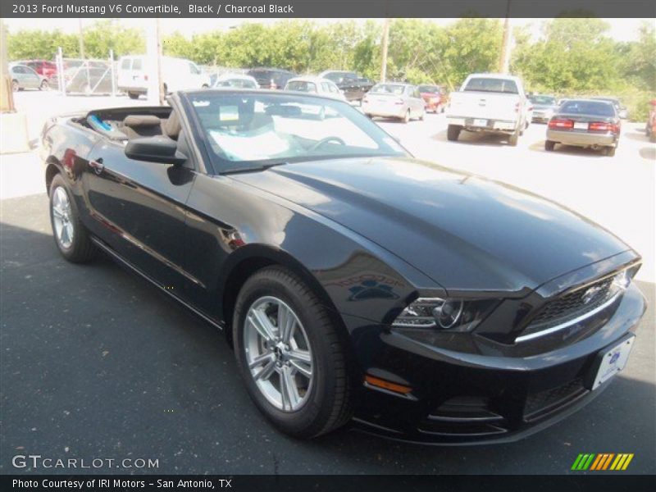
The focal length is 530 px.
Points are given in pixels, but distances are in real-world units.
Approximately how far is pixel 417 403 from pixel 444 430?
0.15 metres

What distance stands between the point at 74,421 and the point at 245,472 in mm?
869

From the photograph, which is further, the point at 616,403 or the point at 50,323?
the point at 50,323

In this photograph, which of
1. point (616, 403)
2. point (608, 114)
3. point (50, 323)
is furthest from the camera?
point (608, 114)

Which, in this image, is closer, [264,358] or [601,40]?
[264,358]

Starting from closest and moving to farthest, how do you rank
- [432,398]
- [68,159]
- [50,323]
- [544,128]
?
[432,398], [50,323], [68,159], [544,128]

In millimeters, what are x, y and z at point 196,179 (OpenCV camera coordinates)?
(-686, -349, 2779)

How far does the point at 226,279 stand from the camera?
2521 mm

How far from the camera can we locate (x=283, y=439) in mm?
2355

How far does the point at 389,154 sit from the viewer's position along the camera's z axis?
3.61 m

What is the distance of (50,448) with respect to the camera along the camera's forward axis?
2.26 meters

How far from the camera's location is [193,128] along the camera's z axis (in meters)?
2.97

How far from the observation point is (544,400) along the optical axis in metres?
2.02

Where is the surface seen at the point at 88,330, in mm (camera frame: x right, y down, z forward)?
(-1484, 520, 3297)

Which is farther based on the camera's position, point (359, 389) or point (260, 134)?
point (260, 134)

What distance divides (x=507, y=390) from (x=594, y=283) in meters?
0.65

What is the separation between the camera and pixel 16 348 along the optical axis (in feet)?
9.99

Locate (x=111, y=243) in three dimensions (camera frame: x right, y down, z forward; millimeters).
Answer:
(-1463, -19, 3607)

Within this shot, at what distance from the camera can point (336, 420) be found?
6.89 ft

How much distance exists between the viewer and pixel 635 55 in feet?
202

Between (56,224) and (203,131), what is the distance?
89.4 inches

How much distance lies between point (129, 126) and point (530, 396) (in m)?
3.60

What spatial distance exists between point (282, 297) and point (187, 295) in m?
0.87
